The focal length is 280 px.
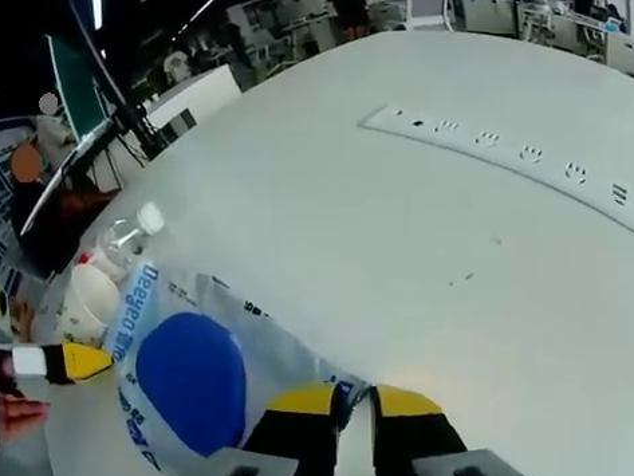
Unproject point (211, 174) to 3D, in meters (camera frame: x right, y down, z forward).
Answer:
(-0.136, -0.081, 0.337)

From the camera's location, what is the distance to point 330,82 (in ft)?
1.431

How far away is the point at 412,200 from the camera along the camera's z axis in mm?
188

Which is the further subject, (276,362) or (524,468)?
(276,362)

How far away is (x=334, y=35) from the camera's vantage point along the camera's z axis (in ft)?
10.544

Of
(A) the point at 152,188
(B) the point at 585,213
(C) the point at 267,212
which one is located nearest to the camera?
(B) the point at 585,213

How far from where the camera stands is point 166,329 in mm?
174

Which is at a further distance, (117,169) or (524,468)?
(117,169)

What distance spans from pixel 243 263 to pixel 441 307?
5.54 inches

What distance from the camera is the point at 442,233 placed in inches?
6.33

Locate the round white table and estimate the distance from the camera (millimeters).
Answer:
[472, 271], 138 millimeters

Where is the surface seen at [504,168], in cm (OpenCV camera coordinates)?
(14.2, -5.8, 17.9)

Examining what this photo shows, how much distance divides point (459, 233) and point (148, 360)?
8.97 inches

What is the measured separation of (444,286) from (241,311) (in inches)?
4.53

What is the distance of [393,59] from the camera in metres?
0.448

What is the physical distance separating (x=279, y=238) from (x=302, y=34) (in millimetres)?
4810

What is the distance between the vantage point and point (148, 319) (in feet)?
0.618

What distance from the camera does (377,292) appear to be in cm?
15.1
